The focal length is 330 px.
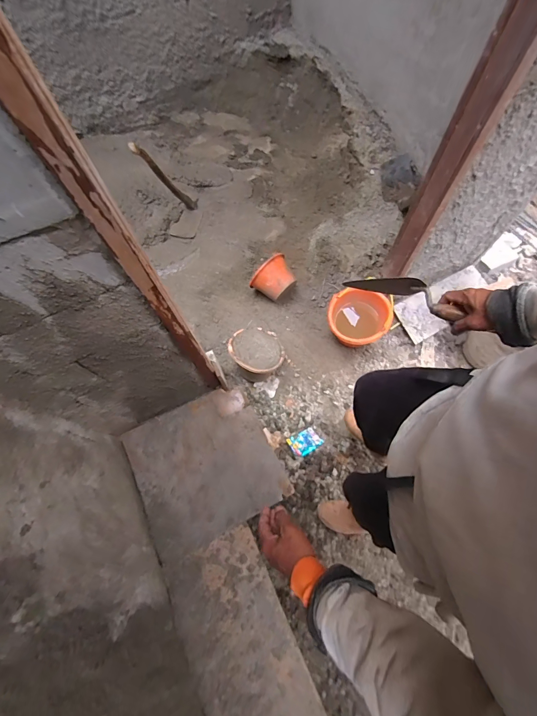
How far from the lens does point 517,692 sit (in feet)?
0.639

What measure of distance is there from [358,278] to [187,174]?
122.5 cm

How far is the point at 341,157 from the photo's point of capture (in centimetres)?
195.5

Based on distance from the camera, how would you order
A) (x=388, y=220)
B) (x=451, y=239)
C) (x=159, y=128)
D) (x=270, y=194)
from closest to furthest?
(x=451, y=239)
(x=388, y=220)
(x=270, y=194)
(x=159, y=128)

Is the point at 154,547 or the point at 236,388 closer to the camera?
the point at 154,547

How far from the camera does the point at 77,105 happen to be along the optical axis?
1.938 m

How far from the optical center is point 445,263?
1541 millimetres

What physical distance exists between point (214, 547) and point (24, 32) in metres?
2.522

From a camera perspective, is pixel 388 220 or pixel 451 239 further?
pixel 388 220

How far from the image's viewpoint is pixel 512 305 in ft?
1.653

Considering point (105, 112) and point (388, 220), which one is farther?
point (105, 112)

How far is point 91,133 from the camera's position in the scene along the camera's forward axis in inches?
81.87

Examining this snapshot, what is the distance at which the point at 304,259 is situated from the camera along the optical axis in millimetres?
1755

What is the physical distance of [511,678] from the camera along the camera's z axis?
0.655 feet

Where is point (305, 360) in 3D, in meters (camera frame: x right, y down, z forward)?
(0.184, 0.013, 1.618)

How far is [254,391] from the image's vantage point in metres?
1.538

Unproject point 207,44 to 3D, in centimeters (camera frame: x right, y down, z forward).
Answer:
(-36.8, -189.8, 199.2)

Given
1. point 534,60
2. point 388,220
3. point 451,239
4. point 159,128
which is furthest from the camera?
point 159,128

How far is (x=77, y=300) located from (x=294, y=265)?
1.275 meters

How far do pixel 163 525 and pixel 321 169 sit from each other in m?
2.089

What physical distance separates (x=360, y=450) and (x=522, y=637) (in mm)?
1232

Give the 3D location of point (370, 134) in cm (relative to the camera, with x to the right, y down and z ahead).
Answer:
(56.2, -123.2, 180.7)

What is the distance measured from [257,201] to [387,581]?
1967 mm
